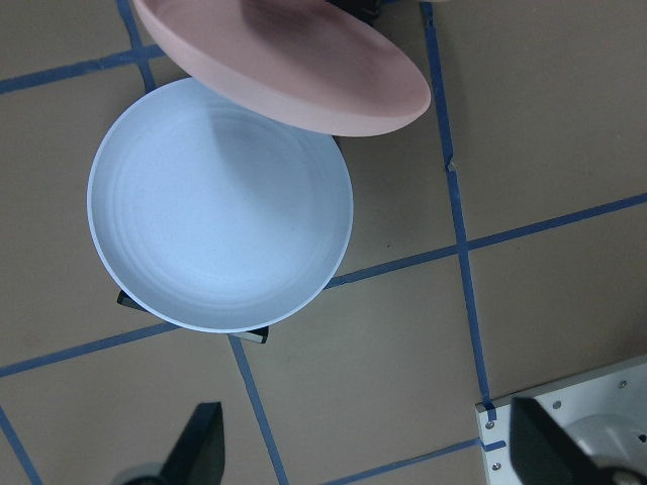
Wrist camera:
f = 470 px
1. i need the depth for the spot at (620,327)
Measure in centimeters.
52.7
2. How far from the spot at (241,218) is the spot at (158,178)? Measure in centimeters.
7.5
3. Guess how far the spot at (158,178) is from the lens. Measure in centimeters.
38.4
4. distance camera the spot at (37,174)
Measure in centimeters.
39.5
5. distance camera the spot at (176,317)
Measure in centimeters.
35.8
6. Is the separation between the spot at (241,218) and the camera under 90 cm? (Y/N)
Y
